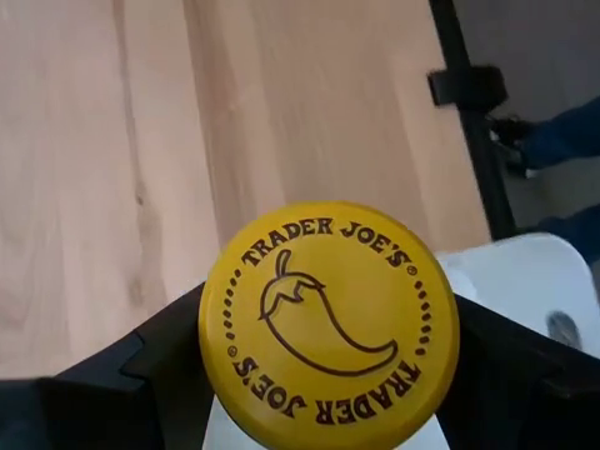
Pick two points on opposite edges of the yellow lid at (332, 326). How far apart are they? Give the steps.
Physical span: about 4.8 cm
Edges: (199, 326), (458, 326)
Apparent span = 458 - 199 = 259 px
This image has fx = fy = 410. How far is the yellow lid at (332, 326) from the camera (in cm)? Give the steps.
Distance from the camera = focal length * physical span / apparent span = 410 * 4.8 / 259 = 7.6 cm
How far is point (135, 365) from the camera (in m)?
0.06
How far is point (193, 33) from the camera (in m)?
0.28
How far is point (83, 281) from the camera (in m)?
0.24
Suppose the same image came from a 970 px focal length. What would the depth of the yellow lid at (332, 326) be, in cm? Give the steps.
Distance from the camera = focal length * physical span / apparent span = 970 * 4.8 / 259 = 18.0 cm
